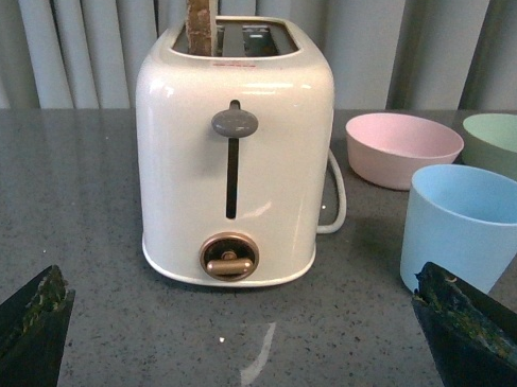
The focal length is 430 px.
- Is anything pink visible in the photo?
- Yes, a pink bowl.
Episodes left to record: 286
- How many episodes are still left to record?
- There are 286 episodes left to record.
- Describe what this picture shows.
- A cream-white toaster with a piece of bread-like brown material sticking out of its slot stands on a dark grey surface, with pink, green and light blue containers to its right and gripper fingers at the lower edges.
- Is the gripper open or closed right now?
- The gripper is open.
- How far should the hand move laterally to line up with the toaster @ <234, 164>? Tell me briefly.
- From here, 1.3 cm right.
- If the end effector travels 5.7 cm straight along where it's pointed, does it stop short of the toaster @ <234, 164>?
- yes
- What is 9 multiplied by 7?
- It's 63.
